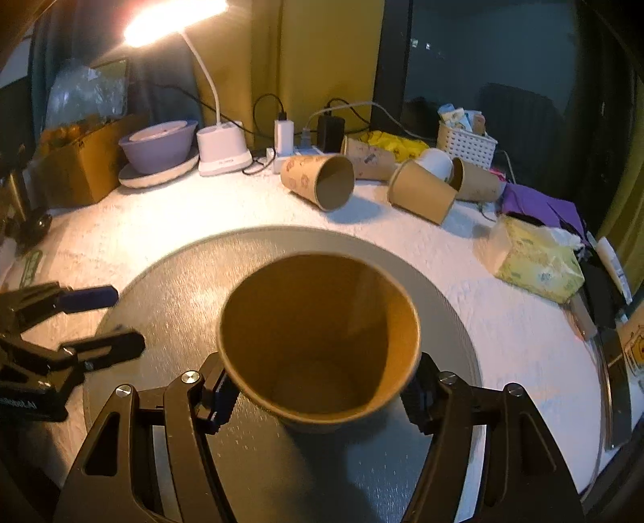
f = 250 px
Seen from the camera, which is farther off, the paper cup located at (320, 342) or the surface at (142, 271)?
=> surface at (142, 271)
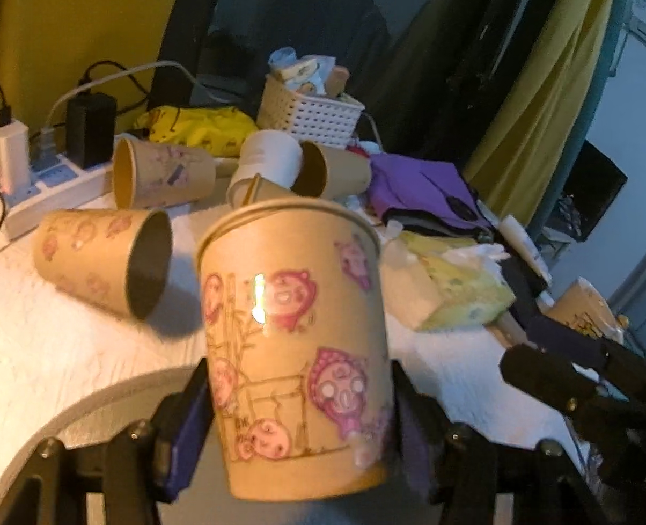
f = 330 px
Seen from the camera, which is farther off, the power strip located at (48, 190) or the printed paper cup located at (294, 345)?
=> power strip
